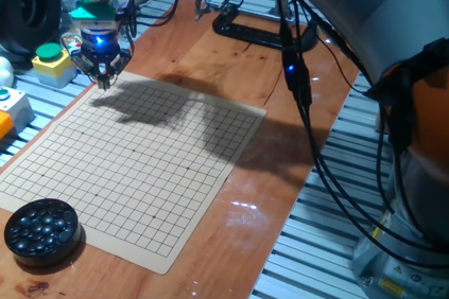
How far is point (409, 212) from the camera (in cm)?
68.1
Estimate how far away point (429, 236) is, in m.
0.66
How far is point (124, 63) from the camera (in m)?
1.10
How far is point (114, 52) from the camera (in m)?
1.07
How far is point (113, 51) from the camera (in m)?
1.07
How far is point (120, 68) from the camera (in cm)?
110.8
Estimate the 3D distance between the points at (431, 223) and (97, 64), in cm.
76.4
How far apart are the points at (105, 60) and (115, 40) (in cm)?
5.9
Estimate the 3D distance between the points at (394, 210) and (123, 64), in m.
0.68
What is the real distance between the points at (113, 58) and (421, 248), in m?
0.75
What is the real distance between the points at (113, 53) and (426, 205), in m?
0.72
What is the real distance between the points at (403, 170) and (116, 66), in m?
0.69
